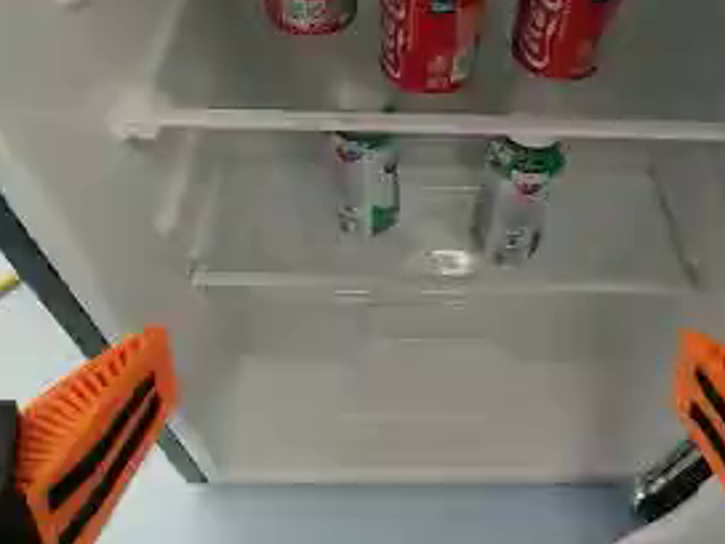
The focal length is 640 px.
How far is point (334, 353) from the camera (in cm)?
66.0
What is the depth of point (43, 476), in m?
0.121
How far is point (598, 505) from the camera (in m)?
0.610
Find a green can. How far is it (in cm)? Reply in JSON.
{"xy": [521, 169], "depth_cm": 43.1}
